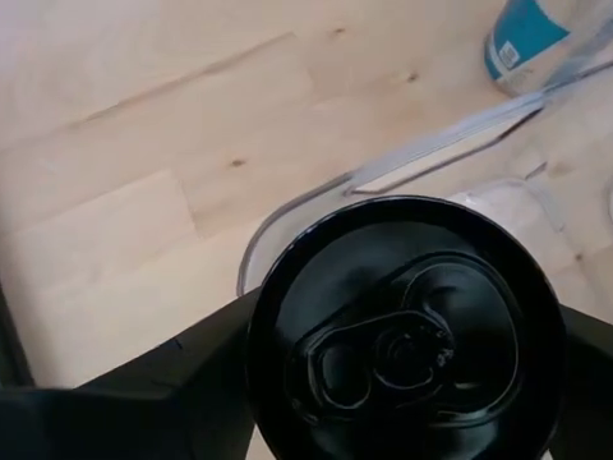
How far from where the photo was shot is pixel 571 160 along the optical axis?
0.748 ft

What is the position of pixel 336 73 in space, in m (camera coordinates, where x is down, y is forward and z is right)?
(-0.092, 0.244, 0.018)

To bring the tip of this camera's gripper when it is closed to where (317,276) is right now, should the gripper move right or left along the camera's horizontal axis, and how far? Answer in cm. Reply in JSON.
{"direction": "left", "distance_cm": 1.9}

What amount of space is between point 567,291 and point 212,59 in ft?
0.808

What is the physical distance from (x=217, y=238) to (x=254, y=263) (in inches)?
1.01

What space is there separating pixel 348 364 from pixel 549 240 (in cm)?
19.8

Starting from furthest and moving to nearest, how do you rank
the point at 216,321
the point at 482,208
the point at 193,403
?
the point at 482,208, the point at 216,321, the point at 193,403

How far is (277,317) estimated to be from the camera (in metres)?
0.083

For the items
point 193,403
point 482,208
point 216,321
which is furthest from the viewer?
point 482,208

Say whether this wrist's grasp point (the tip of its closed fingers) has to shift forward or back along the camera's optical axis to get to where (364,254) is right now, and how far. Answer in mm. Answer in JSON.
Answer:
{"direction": "back", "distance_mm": 25}

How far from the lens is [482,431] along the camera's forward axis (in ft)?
0.243

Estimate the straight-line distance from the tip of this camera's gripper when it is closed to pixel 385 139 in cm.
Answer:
15.1

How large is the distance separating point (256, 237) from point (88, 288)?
9.8 cm

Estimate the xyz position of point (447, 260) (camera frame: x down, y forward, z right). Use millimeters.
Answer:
(6, 80, 28)

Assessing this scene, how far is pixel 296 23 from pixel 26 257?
206mm

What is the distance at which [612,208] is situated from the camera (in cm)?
22.4

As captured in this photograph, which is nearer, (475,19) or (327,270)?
(327,270)

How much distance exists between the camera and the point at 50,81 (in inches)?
10.10

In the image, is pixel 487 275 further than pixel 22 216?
No

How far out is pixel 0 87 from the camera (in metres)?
0.258

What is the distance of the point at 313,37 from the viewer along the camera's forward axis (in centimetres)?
24.7

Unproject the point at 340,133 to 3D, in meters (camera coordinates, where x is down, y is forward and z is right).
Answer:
(-0.056, 0.240, 0.020)

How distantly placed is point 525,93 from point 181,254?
220 millimetres

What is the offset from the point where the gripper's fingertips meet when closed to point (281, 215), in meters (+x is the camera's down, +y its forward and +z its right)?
(-0.029, 0.131, -0.034)

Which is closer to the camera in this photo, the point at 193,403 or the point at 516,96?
the point at 193,403

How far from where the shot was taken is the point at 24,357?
24.2 centimetres

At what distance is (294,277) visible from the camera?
8.4 cm
